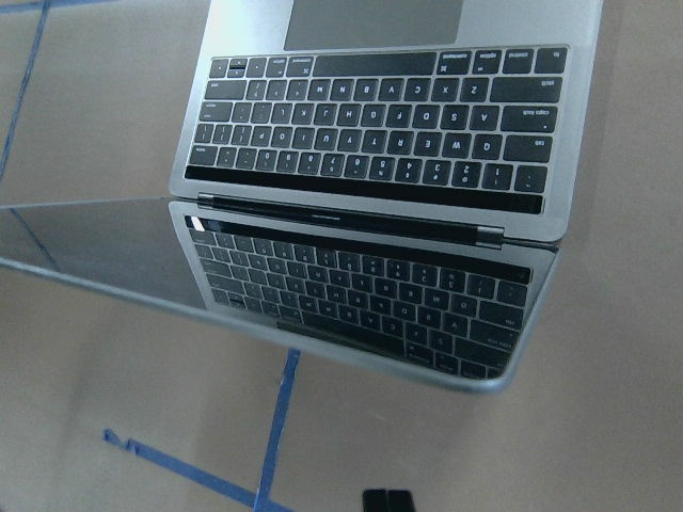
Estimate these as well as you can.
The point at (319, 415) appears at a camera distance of 33.1cm.
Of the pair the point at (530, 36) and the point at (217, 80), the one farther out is the point at (217, 80).
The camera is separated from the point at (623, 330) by 26.7cm.
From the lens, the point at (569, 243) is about 28.4cm away.
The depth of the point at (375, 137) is 33.8cm.
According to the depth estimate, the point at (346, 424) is 32.3cm from the camera.
